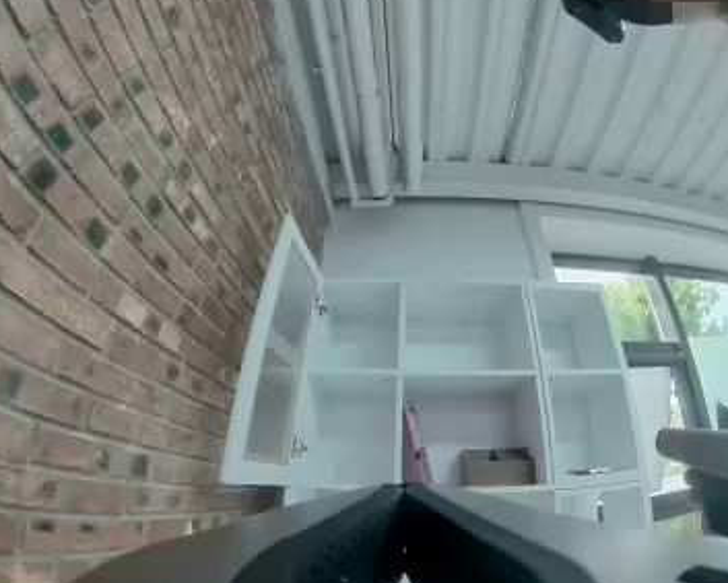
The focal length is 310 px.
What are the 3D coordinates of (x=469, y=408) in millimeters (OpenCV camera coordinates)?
(352, 394, 955)

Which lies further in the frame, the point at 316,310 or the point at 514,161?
the point at 514,161

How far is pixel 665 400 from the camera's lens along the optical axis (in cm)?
117.2

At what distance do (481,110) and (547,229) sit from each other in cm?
73.6

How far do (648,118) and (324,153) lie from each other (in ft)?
5.800

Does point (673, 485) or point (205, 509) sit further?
point (673, 485)

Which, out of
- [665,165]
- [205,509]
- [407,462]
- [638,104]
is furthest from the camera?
[665,165]

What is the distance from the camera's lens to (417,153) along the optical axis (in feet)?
4.066

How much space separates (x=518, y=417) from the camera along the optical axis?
875 millimetres

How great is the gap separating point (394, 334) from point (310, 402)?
16.27 inches

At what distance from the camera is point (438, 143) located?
5.212 feet

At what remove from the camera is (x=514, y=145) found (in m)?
1.503

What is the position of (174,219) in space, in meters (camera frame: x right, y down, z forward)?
(-0.360, -0.144, 0.560)

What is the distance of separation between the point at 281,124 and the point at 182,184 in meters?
0.566

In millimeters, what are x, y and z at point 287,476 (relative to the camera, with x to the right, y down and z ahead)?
(-201, 452, 682)

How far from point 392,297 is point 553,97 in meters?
1.293

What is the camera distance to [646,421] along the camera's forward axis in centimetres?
114.6

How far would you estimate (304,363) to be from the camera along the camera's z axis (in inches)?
33.66

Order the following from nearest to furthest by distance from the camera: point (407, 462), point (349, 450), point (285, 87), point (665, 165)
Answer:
point (407, 462) → point (349, 450) → point (285, 87) → point (665, 165)

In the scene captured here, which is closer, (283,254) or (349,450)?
(283,254)

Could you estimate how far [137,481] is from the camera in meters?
0.405

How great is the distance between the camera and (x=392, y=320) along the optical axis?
46.17 inches

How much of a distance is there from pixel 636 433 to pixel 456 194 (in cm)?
138.4
